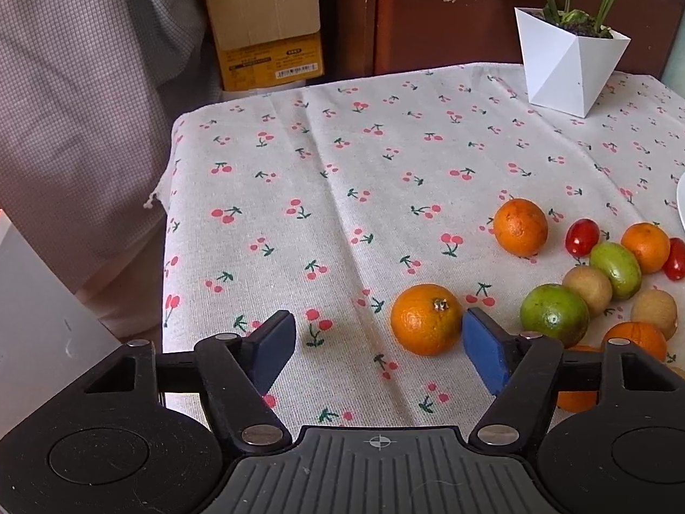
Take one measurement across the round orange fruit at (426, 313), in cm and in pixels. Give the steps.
Physical size ≈ 3.1 cm
Endpoints: (420, 355), (431, 283)
Apparent size = √((431 - 420)² + (355 - 283)²) = 73 px
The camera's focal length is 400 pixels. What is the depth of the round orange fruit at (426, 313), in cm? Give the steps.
Distance = focal length × physical size / apparent size = 400 × 3.1 / 73 = 17.0 cm
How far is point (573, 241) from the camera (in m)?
0.214
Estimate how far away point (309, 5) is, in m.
0.407
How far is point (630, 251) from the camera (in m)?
0.191
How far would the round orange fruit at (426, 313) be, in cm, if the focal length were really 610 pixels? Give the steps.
Distance = focal length × physical size / apparent size = 610 × 3.1 / 73 = 25.9 cm
